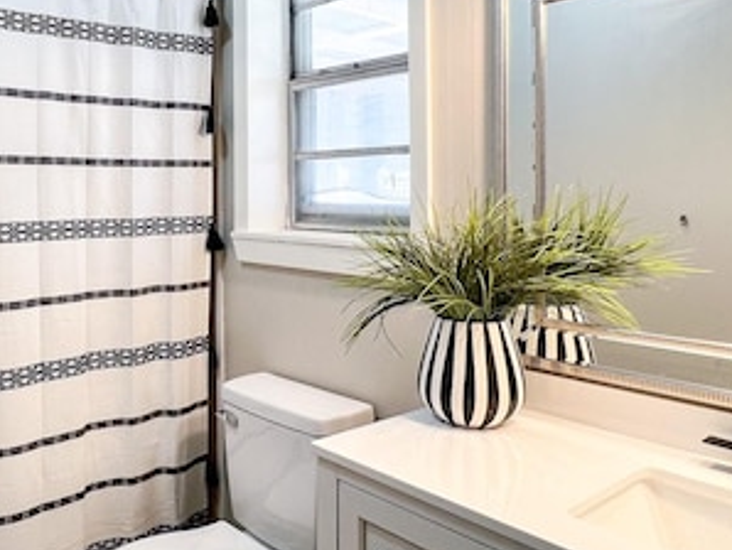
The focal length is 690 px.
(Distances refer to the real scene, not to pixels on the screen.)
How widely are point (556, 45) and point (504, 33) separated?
0.35ft

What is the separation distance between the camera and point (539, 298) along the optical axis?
1.42 metres

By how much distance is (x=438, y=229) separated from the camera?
1.61 m

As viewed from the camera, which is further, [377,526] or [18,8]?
[18,8]

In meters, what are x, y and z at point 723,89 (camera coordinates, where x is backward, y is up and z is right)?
(-1.26, 0.32, 0.58)

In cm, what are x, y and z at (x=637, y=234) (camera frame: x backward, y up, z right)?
(-138, 8, 47)

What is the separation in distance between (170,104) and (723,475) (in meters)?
1.59

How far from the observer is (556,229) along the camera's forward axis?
4.71 ft

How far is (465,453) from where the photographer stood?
4.23 ft

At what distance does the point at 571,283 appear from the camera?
1362mm

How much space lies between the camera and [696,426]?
133cm

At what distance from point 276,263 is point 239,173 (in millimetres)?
325

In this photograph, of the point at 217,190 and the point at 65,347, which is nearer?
the point at 65,347

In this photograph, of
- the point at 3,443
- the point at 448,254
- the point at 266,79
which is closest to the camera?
the point at 448,254

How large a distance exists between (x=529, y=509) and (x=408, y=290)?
0.48 meters

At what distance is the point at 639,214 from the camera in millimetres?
1375

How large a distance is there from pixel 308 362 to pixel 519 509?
941mm

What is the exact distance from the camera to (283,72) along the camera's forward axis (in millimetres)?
2121

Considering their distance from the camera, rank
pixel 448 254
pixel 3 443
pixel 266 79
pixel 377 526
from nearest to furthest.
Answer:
pixel 377 526
pixel 448 254
pixel 3 443
pixel 266 79

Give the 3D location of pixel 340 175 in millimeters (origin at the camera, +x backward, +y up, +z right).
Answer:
(-2051, 302, -89)

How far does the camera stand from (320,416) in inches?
66.8

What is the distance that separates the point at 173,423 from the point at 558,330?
1207 millimetres

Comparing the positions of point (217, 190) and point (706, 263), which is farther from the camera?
point (217, 190)
